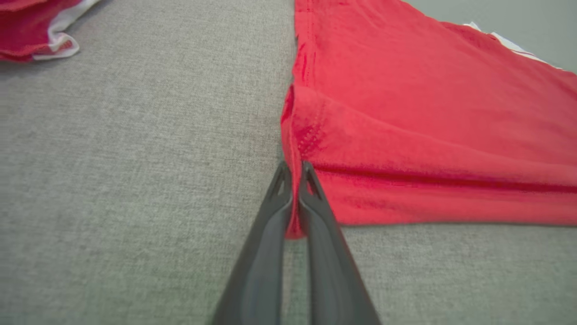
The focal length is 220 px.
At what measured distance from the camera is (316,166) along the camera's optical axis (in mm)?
118

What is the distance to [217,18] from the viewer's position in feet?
0.592

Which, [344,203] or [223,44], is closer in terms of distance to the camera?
[344,203]

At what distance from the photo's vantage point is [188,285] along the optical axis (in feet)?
0.289

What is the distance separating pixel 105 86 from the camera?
0.126 metres

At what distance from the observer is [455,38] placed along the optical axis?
21.8cm

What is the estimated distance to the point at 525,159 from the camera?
0.489 ft

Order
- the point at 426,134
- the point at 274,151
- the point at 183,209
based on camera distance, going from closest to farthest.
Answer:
the point at 183,209, the point at 274,151, the point at 426,134

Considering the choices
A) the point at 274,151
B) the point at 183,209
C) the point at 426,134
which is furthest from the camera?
the point at 426,134

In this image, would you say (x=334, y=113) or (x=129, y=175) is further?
(x=334, y=113)

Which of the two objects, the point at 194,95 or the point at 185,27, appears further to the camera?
the point at 185,27

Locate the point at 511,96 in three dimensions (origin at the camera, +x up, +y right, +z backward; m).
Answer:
(0.052, 0.193, -0.184)

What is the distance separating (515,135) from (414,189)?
0.112 meters

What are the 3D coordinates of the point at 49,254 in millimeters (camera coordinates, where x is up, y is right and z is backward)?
(-40, -97, -84)

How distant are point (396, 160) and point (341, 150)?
0.105 ft

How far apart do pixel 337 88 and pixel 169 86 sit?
110mm

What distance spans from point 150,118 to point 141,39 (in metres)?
0.075

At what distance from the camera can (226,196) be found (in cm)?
10.6

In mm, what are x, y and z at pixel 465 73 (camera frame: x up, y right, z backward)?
(72, 156, -190)

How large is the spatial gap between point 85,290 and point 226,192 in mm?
65

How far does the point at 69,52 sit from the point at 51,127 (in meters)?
0.060

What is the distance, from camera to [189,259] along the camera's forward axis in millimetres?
92

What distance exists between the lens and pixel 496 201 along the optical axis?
13.1cm
